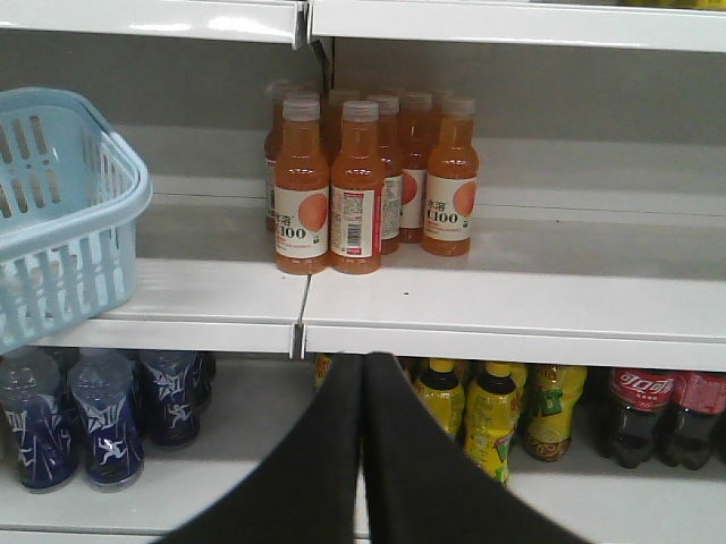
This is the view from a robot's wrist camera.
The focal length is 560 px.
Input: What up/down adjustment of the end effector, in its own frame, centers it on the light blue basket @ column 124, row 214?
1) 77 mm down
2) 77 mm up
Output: 1
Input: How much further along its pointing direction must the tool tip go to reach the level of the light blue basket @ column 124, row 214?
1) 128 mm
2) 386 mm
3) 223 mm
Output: 2
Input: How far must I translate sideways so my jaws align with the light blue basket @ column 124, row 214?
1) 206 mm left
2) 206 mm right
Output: 1
